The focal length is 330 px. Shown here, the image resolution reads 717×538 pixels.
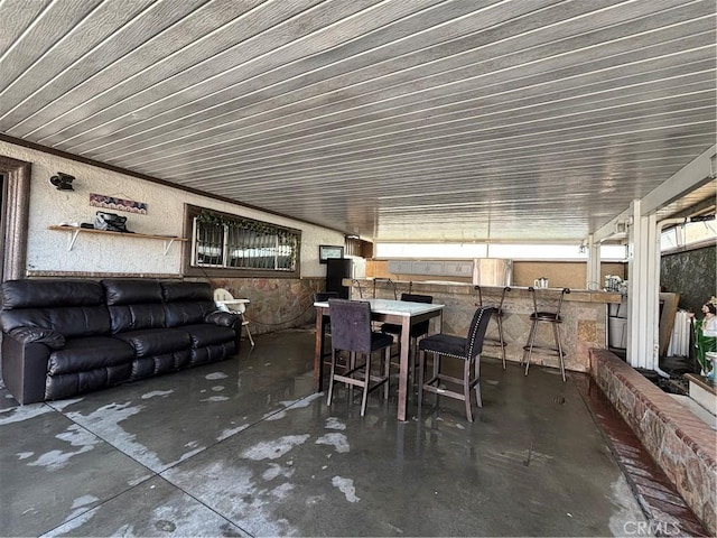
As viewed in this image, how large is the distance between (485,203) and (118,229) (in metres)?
5.22

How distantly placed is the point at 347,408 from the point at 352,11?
2.98 meters

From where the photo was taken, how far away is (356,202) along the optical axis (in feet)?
18.4

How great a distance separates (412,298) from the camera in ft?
16.0

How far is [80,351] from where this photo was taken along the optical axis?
10.2 feet

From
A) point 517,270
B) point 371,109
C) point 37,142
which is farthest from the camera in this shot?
point 517,270

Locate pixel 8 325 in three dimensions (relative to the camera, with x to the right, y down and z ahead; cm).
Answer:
(-340, 55, 318)

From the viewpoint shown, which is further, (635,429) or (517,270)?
(517,270)

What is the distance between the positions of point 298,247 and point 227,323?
11.2 feet

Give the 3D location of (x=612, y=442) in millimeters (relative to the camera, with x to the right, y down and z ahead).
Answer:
(2014, 1374, 2602)

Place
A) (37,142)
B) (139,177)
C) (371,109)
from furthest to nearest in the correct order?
1. (139,177)
2. (37,142)
3. (371,109)

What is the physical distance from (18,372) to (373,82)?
12.7 ft

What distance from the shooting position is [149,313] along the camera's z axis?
13.7ft

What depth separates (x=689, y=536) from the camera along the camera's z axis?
1.62 meters

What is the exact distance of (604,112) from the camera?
234cm

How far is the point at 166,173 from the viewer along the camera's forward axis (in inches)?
179

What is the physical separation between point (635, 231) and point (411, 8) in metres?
4.25

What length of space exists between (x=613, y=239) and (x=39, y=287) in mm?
11286

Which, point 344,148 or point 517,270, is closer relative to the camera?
point 344,148

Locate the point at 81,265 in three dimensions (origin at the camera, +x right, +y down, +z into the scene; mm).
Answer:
(-3454, -49, 4082)

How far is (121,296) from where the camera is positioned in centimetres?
403

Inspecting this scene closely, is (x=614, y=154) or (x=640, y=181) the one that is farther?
(x=640, y=181)

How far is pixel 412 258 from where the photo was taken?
34.9 ft
